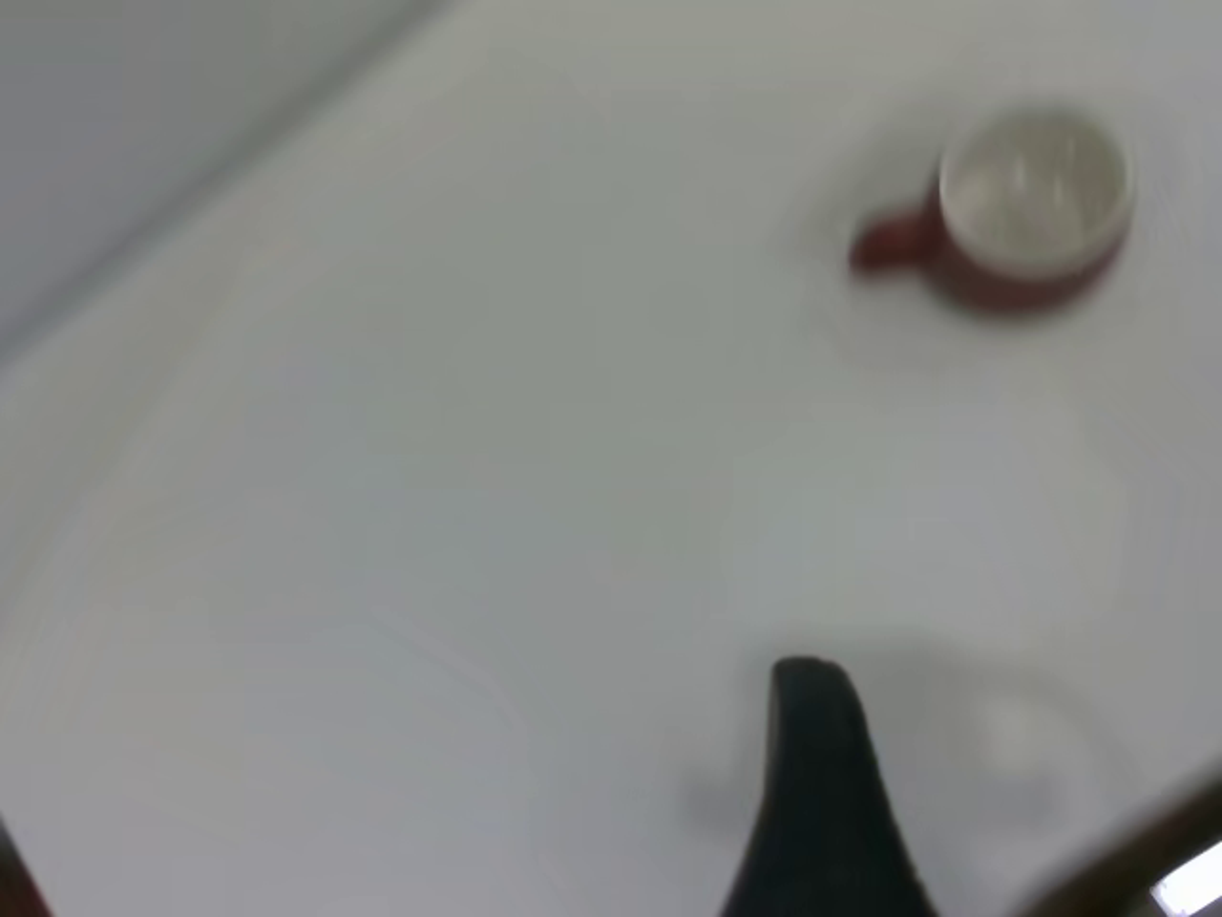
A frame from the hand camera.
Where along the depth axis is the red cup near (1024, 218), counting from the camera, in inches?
20.4 in.
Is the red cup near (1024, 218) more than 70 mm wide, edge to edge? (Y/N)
Y.
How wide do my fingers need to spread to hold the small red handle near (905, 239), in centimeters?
2.7 cm.
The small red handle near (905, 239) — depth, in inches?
22.0 in.
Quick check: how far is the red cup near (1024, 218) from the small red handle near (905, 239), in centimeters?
5.8 cm.
